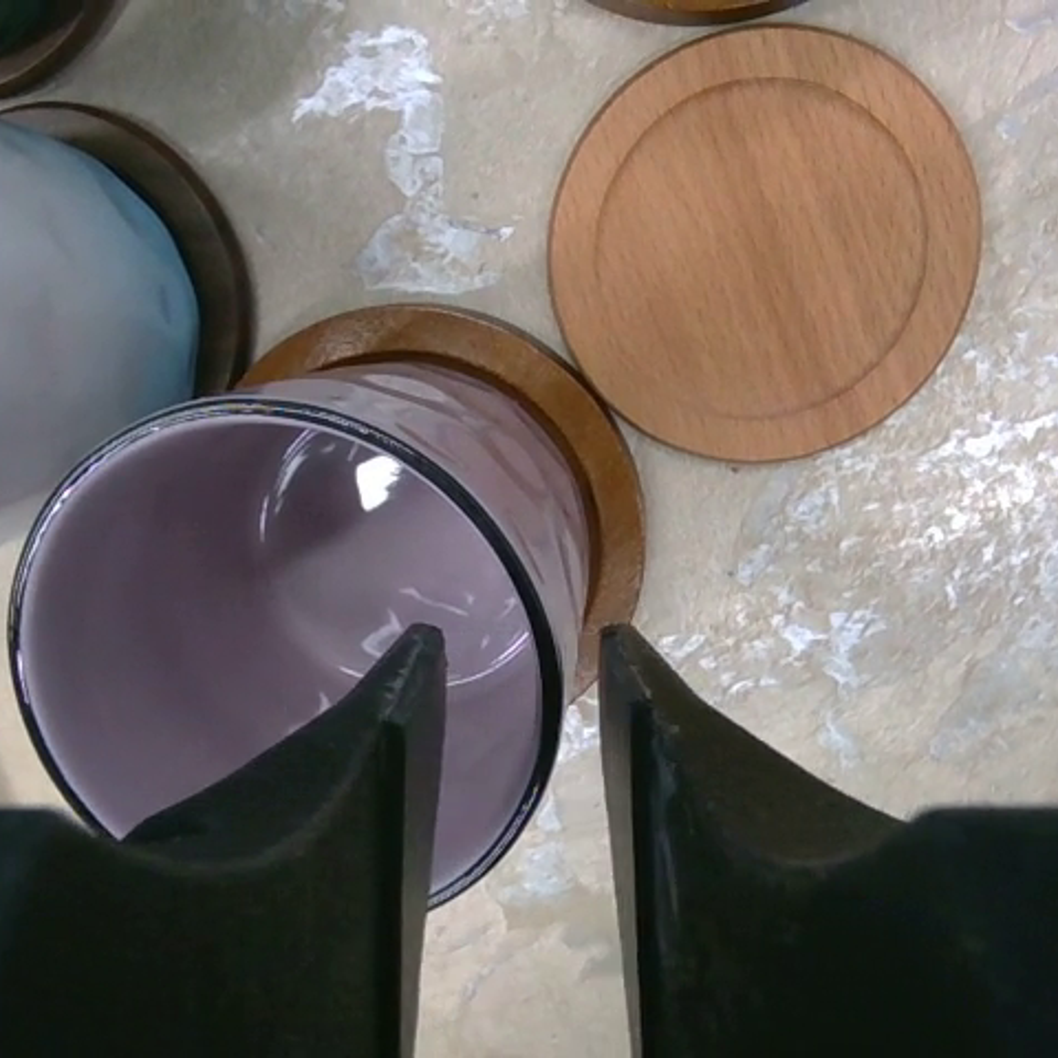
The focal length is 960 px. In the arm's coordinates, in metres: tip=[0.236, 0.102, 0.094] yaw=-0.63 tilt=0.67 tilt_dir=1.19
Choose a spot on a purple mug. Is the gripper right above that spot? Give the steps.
Purple mug: pixel (340, 505)
Spot straight below the gripper: (569, 565)
Error right in the picture ≈ -0.059 m
Error up in the picture ≈ 0.006 m
Picture right, in the arm's axes = (cos(yaw), sin(yaw)) = (cos(-0.63), sin(-0.63)) = (0.808, -0.589)
Picture up, in the arm's axes = (-sin(yaw), cos(yaw)) = (0.589, 0.808)
Move = error right × picture right + error up × picture up = -0.059 × (0.808, -0.589) + 0.006 × (0.589, 0.808) = (-0.044, 0.040) m
Goal = tip + move = (0.236, 0.102) + (-0.044, 0.040) = (0.192, 0.142) m
Length of the move = √((-0.044)² + 0.040²) = 0.059 m
Lined up (within 0.02 m)? 0.059 ≥ 0.02, so no
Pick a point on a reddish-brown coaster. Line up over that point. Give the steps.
Reddish-brown coaster: pixel (770, 197)
Spot straight below the gripper: (569, 565)
Error right in the picture ≈ 0.037 m
Error up in the picture ≈ 0.073 m
Picture right, in the arm's axes = (cos(yaw), sin(yaw)) = (cos(-0.63), sin(-0.63)) = (0.808, -0.589)
Picture up, in the arm's axes = (-sin(yaw), cos(yaw)) = (0.589, 0.808)
Move = error right × picture right + error up × picture up = 0.037 × (0.808, -0.589) + 0.073 × (0.589, 0.808) = (0.073, 0.037) m
Goal = tip + move = (0.236, 0.102) + (0.073, 0.037) = (0.309, 0.139) m
Length of the move = √(0.073² + 0.037²) = 0.082 m
Already lined up (within 0.02 m)? 0.082 ≥ 0.02, so no
